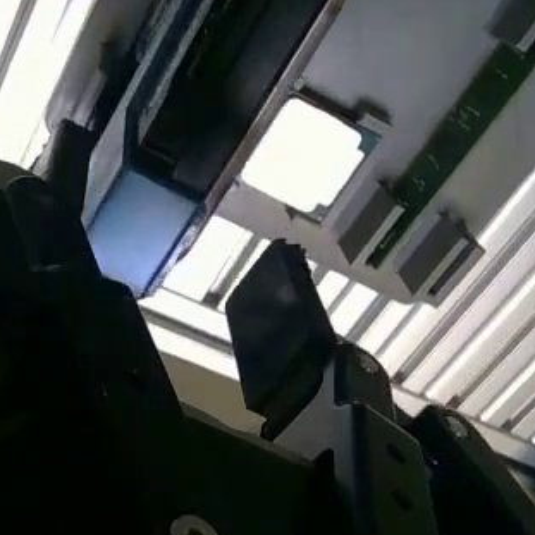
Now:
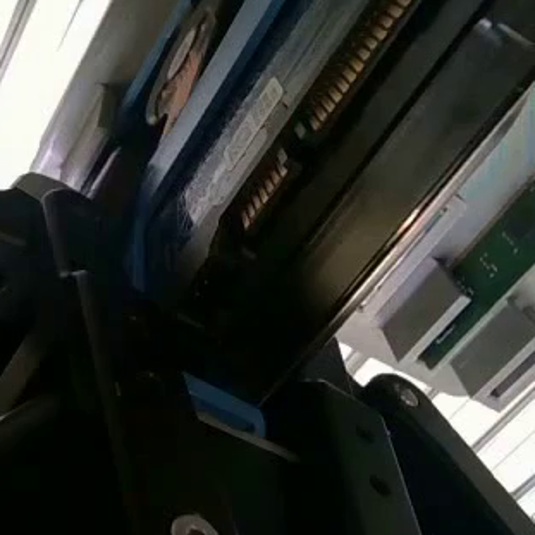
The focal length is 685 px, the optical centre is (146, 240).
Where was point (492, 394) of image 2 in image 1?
[430, 292]
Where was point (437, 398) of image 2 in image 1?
[391, 306]
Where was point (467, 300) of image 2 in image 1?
[401, 209]
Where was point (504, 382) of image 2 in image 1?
[439, 281]
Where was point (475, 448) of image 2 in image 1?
[426, 351]
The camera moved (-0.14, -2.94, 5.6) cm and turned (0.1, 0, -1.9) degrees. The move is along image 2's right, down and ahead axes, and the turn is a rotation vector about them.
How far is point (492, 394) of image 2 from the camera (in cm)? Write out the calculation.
Same point in image 1: (430, 292)
Lens distortion: small
Without the rotation = (430, 292) rotated by (-0.1, 0, 1.9) degrees = (428, 303)
Shift in y = 303 - 394 = -91 px
Pixels from centre = 303 - 240 = 63 px
Depth = (focal length × move down - pixels from centre × move ahead) / shift = (685 × (-2.94) - 63 × 5.6) / (-91) = (-2013.9 - 352.8) / (-91) = -2366.7 / (-91) = 26.0 cm
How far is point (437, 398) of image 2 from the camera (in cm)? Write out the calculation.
Same point in image 1: (391, 306)
Lens distortion: small
Without the rotation = (391, 306) rotated by (-0.1, 0, 1.9) degrees = (389, 315)
Shift in y = 315 - 398 = -83 px
Pixels from centre = 315 - 240 = 75 px
Depth = (focal length × move down - pixels from centre × move ahead) / shift = (685 × (-2.94) - 75 × 5.6) / (-83) = (-2013.9 - 420) / (-83) = -2433.9 / (-83) = 29.3 cm
